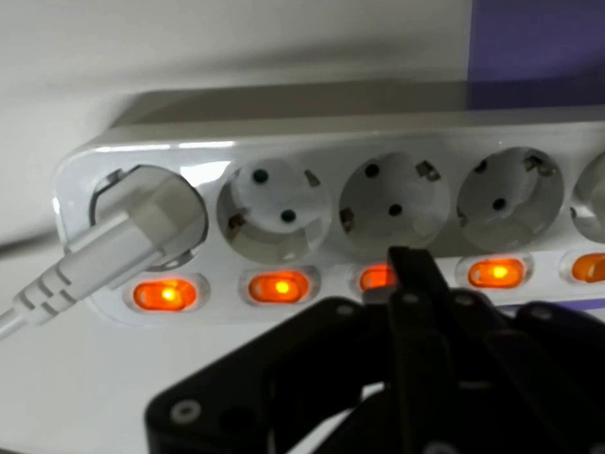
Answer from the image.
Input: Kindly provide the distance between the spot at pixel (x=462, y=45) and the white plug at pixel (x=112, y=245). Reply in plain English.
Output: The vector from the spot at pixel (x=462, y=45) to the white plug at pixel (x=112, y=245) has a length of 14.7 cm.
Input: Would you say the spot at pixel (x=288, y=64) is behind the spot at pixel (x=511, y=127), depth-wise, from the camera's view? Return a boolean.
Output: true
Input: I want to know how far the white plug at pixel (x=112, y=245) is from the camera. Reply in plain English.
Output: Seen from the camera, the white plug at pixel (x=112, y=245) lies at a depth of 14.5 cm.
